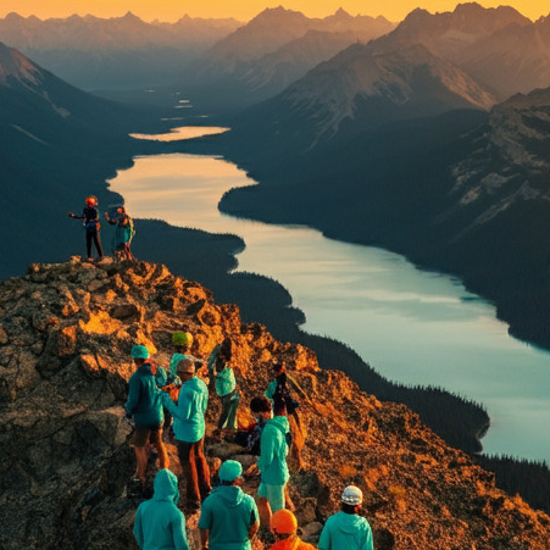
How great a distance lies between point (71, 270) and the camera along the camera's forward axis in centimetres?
4142

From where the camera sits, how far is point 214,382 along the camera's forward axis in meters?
31.6

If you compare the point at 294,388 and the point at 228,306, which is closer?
the point at 294,388

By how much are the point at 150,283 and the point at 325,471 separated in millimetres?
16104

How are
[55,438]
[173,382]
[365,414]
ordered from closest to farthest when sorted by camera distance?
[173,382]
[55,438]
[365,414]

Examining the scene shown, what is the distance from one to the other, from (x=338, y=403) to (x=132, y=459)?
19.3 metres

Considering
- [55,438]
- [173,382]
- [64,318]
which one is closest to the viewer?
[173,382]

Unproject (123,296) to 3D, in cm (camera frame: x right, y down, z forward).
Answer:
(-741, 118, 3982)

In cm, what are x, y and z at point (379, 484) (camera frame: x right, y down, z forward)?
(439, 883, 3366)

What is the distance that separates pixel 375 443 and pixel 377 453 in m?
2.57

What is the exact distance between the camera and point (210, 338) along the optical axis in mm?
38349

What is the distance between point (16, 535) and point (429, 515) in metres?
16.5

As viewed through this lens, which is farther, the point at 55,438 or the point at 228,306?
the point at 228,306

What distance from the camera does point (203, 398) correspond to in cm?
2307

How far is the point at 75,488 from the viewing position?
27049 mm

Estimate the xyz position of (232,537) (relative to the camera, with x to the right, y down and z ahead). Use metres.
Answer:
(-0.99, 6.16, 18.89)

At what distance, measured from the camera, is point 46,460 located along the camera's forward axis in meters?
28.9

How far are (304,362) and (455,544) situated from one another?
15.7 metres

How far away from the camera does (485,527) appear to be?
34872 millimetres

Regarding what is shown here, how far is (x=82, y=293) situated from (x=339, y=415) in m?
14.4

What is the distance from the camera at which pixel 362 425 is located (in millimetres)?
42621

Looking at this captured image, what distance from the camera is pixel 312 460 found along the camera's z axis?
32.3 meters

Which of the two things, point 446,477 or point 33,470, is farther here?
point 446,477
